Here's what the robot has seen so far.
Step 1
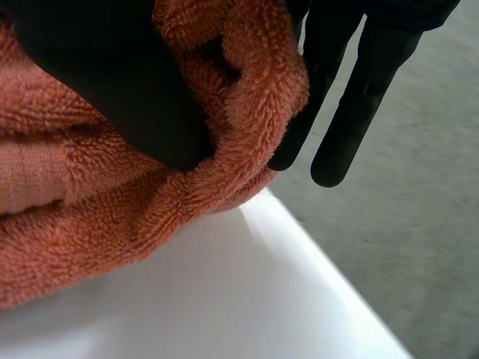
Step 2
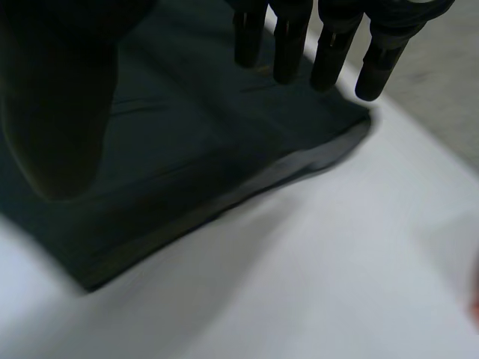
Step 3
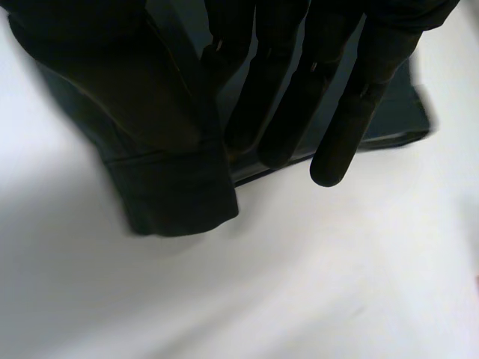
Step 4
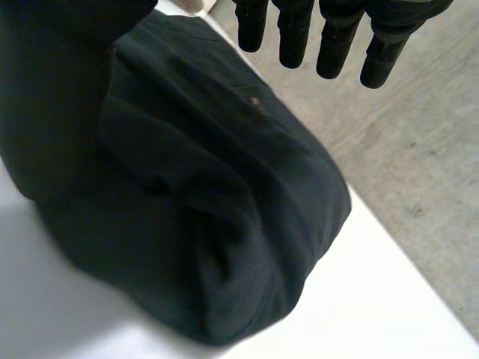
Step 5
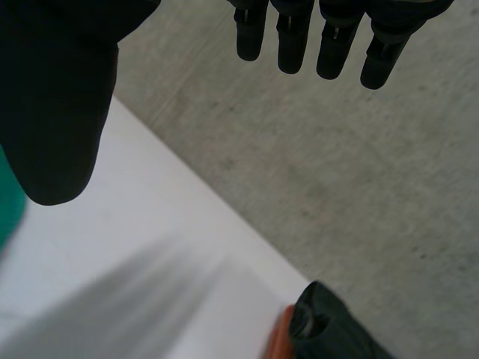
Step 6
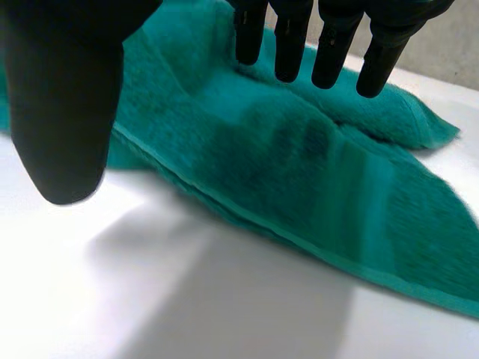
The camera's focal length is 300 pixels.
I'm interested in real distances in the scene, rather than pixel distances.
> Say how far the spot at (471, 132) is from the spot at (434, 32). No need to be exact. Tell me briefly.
Close to 32 cm.
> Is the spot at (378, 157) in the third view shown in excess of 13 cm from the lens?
Yes
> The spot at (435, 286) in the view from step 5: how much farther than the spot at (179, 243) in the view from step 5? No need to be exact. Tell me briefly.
The gap is 19 cm.
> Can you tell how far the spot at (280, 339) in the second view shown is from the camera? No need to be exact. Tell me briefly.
Maybe 20 cm.
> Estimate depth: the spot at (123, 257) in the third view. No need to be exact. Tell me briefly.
It's about 18 cm away.
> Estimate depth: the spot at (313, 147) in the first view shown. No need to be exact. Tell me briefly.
I'd estimate 54 cm.
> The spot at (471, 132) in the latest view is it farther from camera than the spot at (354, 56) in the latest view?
No
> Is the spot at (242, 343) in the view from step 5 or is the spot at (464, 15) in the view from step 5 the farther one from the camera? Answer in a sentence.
The spot at (464, 15) in the view from step 5 is further.
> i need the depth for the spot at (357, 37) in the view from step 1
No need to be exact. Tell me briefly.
49 cm or so.
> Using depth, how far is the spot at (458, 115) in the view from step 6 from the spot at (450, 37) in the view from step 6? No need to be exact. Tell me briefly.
26 cm or so.
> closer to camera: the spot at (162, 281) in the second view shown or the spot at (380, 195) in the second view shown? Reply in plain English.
Going with the spot at (162, 281) in the second view shown.
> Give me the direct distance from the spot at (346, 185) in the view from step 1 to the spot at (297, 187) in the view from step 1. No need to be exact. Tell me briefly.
Close to 10 cm.
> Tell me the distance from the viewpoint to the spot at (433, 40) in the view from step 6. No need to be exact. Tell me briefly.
Approximately 55 cm.
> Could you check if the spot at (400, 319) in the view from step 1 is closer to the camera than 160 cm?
Yes
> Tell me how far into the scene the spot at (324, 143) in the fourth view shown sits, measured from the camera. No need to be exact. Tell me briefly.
Roughly 70 cm from the viewpoint.
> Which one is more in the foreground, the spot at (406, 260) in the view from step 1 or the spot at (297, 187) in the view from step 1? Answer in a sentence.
The spot at (297, 187) in the view from step 1 is in front.
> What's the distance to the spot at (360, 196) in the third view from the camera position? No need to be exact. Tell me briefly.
Around 28 cm.
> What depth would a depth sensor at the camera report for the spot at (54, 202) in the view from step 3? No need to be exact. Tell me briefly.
17 cm.
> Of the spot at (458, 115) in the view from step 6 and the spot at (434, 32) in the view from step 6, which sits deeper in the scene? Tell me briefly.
Farther: the spot at (434, 32) in the view from step 6
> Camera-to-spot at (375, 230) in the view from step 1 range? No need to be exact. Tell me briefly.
The depth is 63 cm.
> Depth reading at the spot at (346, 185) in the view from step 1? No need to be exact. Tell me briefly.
Looks like 58 cm.
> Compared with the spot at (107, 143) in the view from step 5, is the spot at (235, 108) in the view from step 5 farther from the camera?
Yes
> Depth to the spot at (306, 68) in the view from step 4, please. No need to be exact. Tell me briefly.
About 73 cm from the camera.
